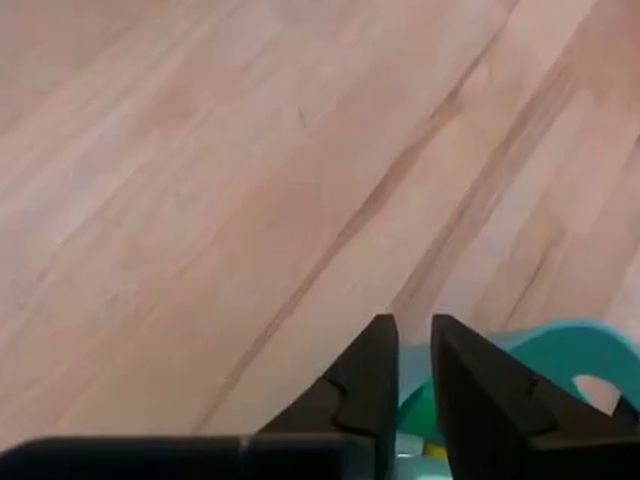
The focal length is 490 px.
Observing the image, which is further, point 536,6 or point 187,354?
point 536,6

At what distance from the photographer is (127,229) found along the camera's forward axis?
0.23m

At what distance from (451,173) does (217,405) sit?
18.4cm

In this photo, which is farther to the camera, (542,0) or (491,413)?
(542,0)

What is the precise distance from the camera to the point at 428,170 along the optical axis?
0.942 feet

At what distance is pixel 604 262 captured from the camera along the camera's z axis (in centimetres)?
33.1

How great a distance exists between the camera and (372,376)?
0.243 ft

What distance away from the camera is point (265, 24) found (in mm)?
262

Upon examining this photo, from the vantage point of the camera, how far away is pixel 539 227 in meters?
0.31

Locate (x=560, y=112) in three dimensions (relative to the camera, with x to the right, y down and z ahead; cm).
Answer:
(17.1, -9.1, 33.1)

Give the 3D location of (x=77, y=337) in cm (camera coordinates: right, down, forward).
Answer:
(-10.3, 4.2, 21.8)

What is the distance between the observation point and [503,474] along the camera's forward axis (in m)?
0.06

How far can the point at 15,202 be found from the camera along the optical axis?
0.22 meters

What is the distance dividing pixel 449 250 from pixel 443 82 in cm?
10.5

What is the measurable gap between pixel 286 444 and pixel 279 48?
25.6 cm

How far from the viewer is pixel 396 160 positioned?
28.1 centimetres

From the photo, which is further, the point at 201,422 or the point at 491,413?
the point at 201,422

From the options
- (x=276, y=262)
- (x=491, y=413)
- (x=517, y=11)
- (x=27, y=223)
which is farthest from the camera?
(x=517, y=11)

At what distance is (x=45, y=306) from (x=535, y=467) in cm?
21.4

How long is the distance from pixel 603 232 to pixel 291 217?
9.13 inches

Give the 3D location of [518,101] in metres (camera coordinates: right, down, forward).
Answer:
(0.134, -0.093, 0.318)

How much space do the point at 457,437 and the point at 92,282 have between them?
7.34 inches

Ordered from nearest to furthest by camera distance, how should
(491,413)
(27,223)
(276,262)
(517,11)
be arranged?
(491,413), (27,223), (276,262), (517,11)
